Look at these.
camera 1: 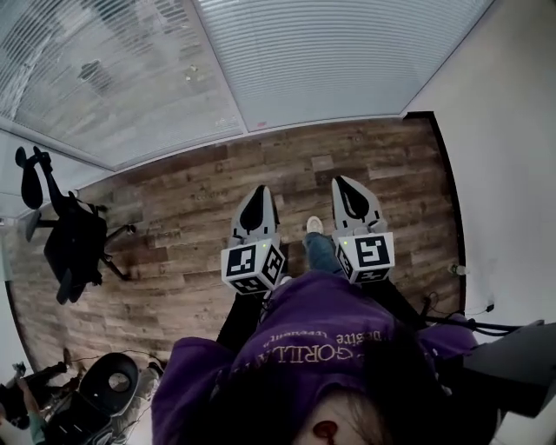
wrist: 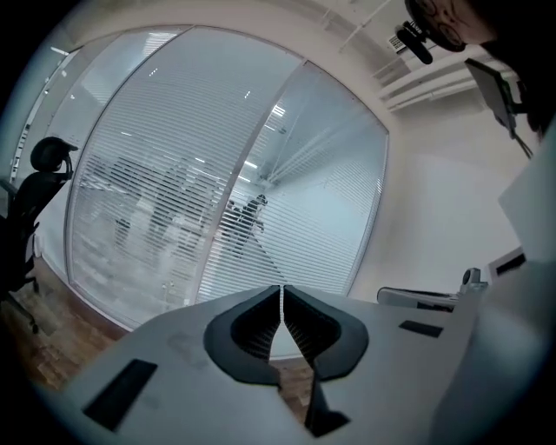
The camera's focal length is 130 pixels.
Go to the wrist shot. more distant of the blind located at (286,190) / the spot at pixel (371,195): spot at pixel (371,195)
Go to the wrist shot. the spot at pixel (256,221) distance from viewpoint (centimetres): 66.3
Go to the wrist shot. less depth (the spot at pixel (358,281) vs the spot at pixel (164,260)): spot at pixel (164,260)
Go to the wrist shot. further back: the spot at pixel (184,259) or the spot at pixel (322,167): spot at pixel (322,167)
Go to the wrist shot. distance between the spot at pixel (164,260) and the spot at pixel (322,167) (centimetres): 104.5
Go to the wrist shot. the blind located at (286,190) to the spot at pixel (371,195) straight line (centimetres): 77.7
